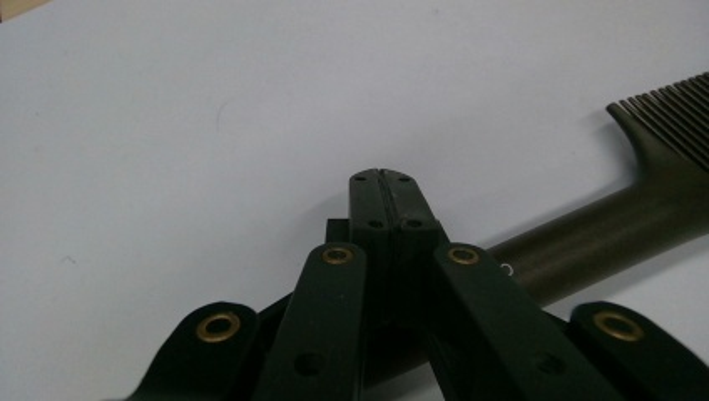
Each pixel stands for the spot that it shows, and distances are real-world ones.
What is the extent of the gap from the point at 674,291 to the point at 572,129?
0.06 meters

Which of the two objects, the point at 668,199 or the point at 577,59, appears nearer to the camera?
the point at 668,199

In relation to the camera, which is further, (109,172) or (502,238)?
(109,172)

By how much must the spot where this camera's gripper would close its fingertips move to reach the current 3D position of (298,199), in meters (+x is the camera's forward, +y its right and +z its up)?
(0.013, -0.029, 0.002)

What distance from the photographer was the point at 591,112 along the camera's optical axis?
12.1cm

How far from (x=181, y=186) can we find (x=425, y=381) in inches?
4.17

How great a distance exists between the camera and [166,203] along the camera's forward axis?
132 millimetres

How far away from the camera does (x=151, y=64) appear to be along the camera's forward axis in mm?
163

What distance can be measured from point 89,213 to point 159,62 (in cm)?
7.3

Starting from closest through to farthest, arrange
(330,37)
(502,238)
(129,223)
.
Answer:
1. (502,238)
2. (129,223)
3. (330,37)

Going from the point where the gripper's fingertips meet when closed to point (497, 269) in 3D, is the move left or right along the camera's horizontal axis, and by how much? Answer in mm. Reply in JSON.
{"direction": "right", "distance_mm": 17}

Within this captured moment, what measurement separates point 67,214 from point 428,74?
0.480 ft

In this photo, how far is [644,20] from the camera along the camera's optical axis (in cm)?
13.4

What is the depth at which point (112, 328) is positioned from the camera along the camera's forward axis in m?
0.12

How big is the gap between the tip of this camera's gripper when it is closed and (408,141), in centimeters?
2.9

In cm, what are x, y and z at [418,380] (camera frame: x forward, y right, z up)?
(8.6, 1.5, -4.3)

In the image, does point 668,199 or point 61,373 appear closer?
point 668,199

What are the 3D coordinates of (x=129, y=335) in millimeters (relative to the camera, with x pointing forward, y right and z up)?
(113, -71, -42)

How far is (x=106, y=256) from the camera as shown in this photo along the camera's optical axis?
0.413ft

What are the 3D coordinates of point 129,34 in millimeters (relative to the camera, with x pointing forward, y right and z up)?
(174, -109, 80)

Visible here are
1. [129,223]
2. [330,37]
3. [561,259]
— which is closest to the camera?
[561,259]

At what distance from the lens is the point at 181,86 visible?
0.15 metres

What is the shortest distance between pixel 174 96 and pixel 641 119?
6.54 inches

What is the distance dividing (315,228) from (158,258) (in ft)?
0.18

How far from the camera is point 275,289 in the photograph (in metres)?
0.11

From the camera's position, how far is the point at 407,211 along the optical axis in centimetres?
8.4

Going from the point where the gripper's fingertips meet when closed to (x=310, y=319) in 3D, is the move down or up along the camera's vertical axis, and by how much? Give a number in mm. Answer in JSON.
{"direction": "down", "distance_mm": 17}
